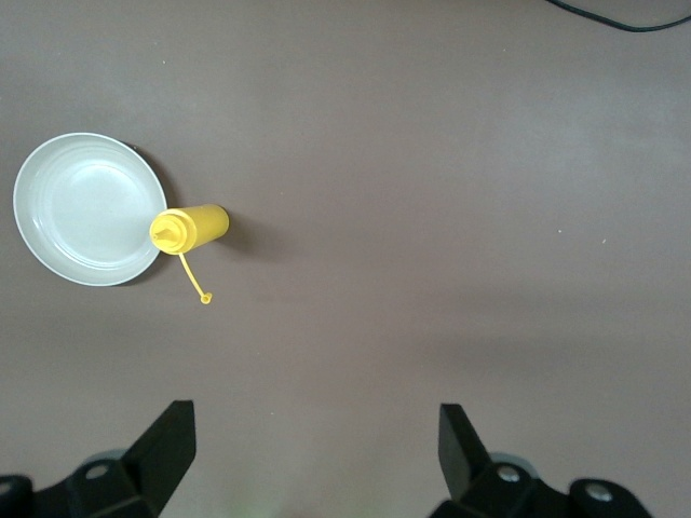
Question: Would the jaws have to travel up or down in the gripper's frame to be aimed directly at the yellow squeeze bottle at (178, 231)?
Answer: up

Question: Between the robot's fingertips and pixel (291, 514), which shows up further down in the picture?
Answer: pixel (291, 514)

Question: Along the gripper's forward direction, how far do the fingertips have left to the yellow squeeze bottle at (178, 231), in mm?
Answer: approximately 264 millimetres

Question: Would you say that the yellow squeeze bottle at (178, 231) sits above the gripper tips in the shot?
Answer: yes

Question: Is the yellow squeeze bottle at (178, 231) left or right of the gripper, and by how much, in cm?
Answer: left: 15.7 centimetres

